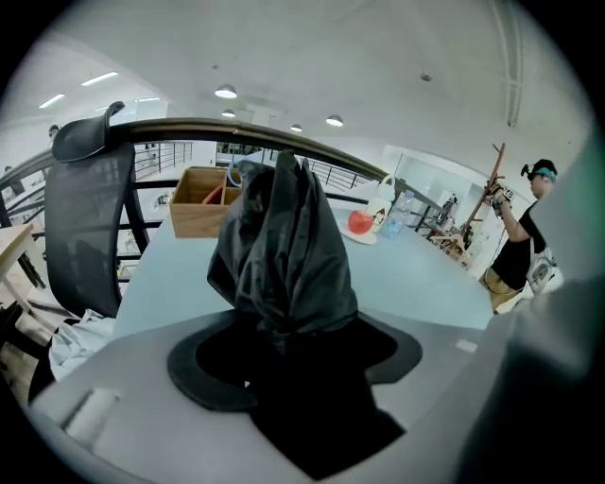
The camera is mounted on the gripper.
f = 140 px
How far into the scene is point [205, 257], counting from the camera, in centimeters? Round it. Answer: 23 centimeters
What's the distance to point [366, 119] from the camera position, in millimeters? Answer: 3327 millimeters
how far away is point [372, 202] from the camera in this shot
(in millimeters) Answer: 476 millimeters
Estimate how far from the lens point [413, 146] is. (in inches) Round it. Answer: 108 inches
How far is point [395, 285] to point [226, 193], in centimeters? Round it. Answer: 44 centimeters
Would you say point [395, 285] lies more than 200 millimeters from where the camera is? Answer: Yes
